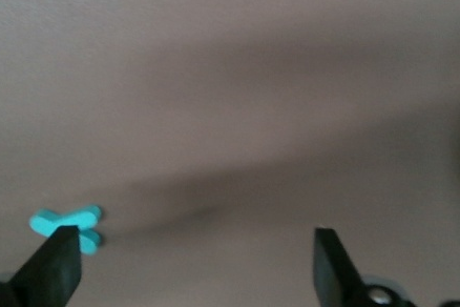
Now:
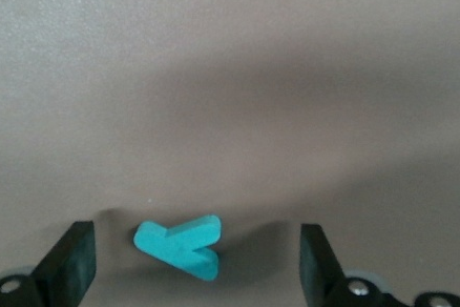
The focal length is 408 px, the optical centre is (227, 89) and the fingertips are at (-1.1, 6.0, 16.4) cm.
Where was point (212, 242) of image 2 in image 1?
[91, 226]
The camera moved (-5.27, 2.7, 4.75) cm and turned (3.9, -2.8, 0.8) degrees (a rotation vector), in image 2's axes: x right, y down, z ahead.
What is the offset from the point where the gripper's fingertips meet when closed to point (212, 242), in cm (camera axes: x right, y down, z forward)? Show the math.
In image 1: (91, 226)
Lens distortion: small
Without the rotation = (91, 226) rotated by (-3.9, 2.8, -0.8) degrees = (112, 257)
Disparity in x = 112 - 212 = -100 px
Pixels from centre = 112 - 227 = -115 px
Depth = (focal length * move right - pixels from centre * move ahead) / disparity = (408 * (-5.27) - (-115) * 4.75) / (-100) = (-2150.16 - (-546.25)) / (-100) = -1603.91 / (-100) = 16.0 cm
Right of the camera = (x - centre x) * depth / focal length = (212 - 227) * 16.0 / 408 = -0.6 cm
Down from the camera = (y - centre y) * depth / focal length = (242 - 89) * 16.0 / 408 = 6.0 cm
From the fingertips = (right, down, depth) - fingertips = (-0.6, 6.0, 16.0) - (-1.1, 6.0, 16.4) = (0.5, 0.0, -0.4) cm
Would the fingertips close on that exact spot? yes
